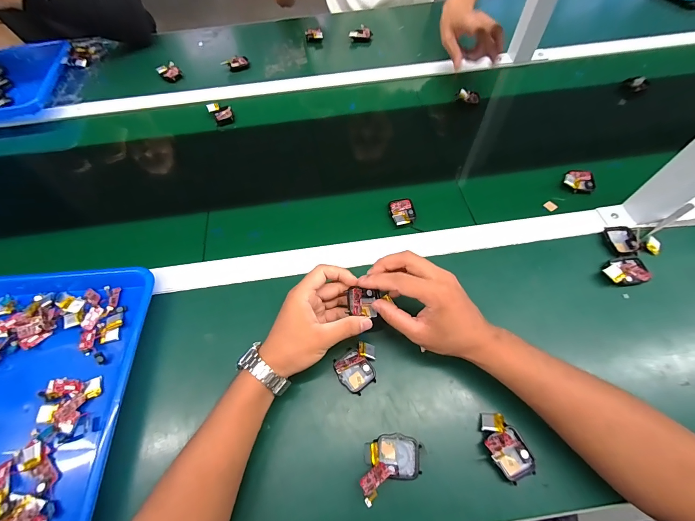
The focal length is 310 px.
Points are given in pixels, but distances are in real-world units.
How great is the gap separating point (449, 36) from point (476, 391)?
61.0 cm

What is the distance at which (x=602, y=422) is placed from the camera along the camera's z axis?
27.5 cm

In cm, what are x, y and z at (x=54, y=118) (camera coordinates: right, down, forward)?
(-58.0, -28.3, 61.4)

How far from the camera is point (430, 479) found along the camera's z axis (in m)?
0.315

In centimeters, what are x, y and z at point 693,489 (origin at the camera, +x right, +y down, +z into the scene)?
(27.2, 18.0, 24.4)

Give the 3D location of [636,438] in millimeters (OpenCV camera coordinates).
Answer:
(248, 153, 266)

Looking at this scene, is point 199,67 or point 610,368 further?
point 199,67

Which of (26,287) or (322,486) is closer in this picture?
(322,486)

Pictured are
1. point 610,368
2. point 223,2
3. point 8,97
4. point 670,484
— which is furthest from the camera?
point 223,2

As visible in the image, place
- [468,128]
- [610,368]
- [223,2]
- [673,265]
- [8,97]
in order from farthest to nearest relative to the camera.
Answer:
[223,2]
[468,128]
[8,97]
[673,265]
[610,368]

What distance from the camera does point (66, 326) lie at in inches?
15.20

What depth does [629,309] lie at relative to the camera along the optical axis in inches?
15.25

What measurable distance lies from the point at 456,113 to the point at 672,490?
1070 mm

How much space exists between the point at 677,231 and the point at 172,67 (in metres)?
0.943

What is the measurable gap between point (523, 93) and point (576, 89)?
0.102 m

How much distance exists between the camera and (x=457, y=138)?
1113 mm

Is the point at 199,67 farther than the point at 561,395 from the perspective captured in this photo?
Yes

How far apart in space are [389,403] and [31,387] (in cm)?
41.9

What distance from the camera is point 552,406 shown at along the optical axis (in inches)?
11.61

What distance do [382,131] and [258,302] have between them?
36.56 inches

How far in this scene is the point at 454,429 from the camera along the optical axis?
338 mm

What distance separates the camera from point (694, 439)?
265 millimetres

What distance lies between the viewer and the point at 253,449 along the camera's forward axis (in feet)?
1.062
